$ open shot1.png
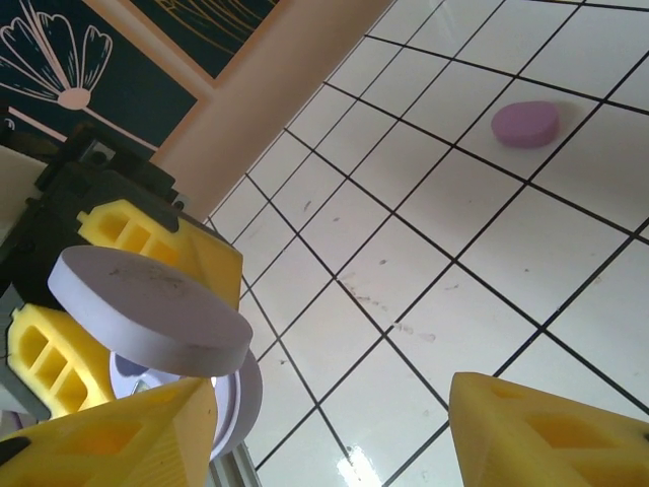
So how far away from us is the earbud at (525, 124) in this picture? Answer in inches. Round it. Estimated at 15 inches.
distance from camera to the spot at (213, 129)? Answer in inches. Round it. 27 inches or so.
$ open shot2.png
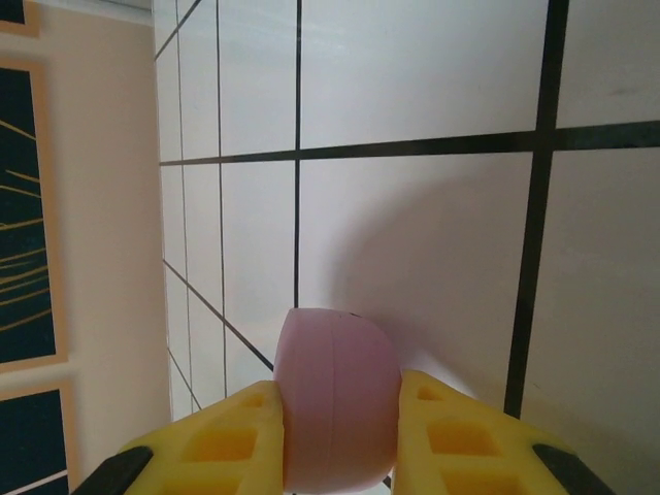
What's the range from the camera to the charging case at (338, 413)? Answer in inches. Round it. Around 3 inches.
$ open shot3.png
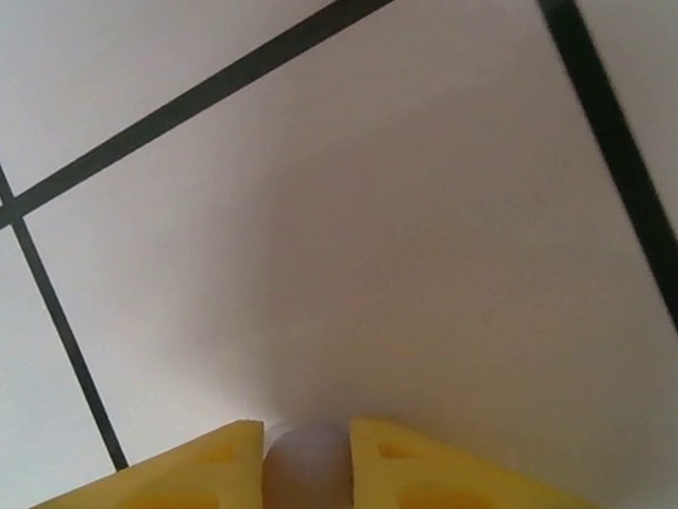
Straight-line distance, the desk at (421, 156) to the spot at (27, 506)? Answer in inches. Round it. 5 inches
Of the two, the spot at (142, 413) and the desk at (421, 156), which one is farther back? The spot at (142, 413) is further.
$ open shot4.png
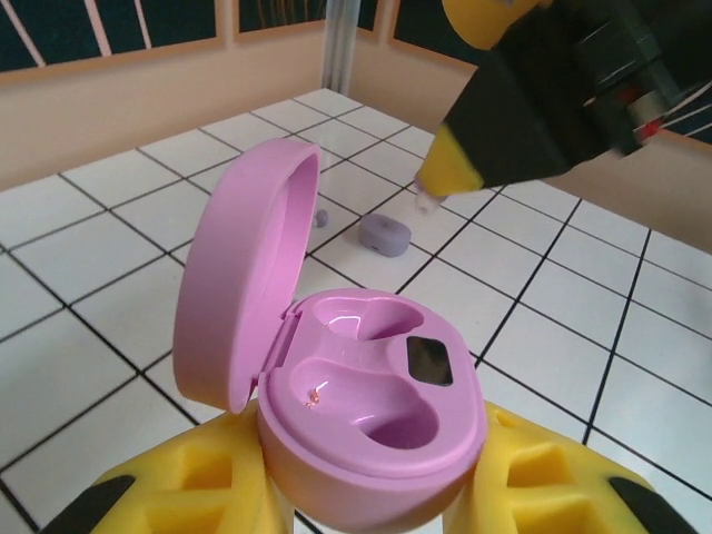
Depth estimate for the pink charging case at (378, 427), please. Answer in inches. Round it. 3 inches or so.
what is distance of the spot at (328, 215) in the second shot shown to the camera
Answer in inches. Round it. The spot at (328, 215) in the second shot shown sits about 6 inches away.
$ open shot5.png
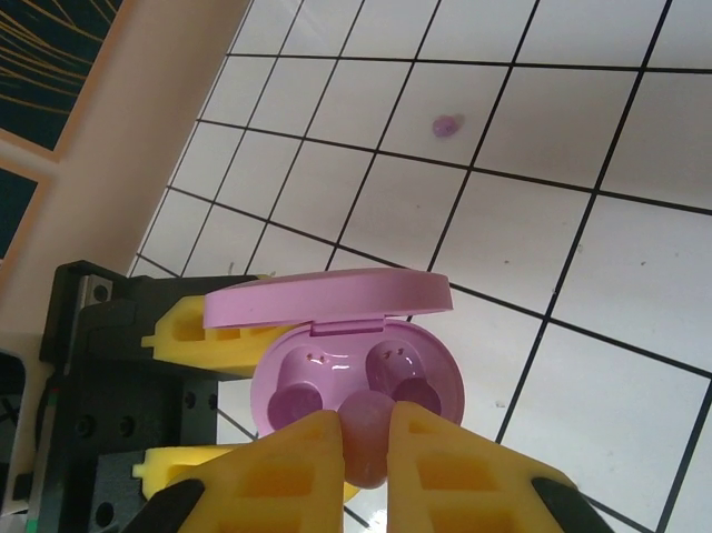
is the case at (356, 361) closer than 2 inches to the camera no
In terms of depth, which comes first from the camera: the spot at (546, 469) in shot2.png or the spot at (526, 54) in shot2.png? Closer: the spot at (546, 469) in shot2.png
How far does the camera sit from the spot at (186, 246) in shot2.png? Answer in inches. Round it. Estimated at 13 inches.
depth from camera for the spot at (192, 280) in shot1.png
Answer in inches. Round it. I'd estimate 5 inches.
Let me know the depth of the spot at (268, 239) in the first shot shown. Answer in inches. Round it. The spot at (268, 239) in the first shot shown sits about 22 inches away.
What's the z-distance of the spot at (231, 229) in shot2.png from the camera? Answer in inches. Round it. The spot at (231, 229) in shot2.png sits about 9 inches away.
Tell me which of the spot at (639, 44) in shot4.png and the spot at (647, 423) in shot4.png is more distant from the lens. The spot at (647, 423) in shot4.png, I'd say.
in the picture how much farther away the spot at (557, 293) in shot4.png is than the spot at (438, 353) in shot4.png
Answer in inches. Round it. 15 inches, approximately.
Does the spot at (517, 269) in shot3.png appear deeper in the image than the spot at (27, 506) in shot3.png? no
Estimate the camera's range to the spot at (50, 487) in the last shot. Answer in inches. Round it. It's roughly 5 inches from the lens.
